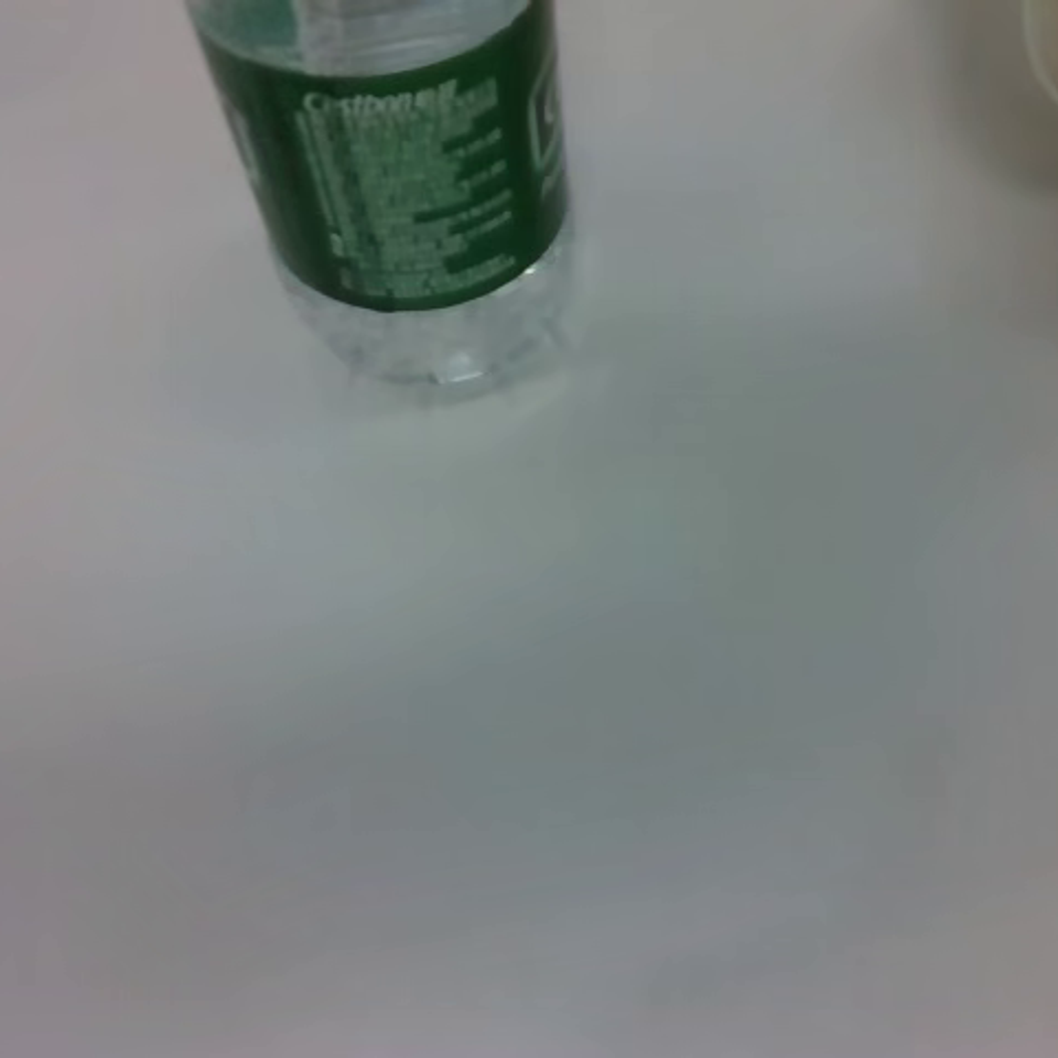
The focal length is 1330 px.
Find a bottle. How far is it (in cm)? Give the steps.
Position in the image: (395, 199)
Opposite edges: (259, 205), (564, 180)
Span in the image = sqrt((564 - 259)^2 + (205 - 180)^2) = 306 px
Real span: about 5.4 cm
Depth = focal length * real span / span in the image = 1330 * 5.4 / 306 = 23.5 cm
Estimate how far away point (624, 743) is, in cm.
22.9
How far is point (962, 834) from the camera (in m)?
0.220
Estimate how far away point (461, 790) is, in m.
0.225
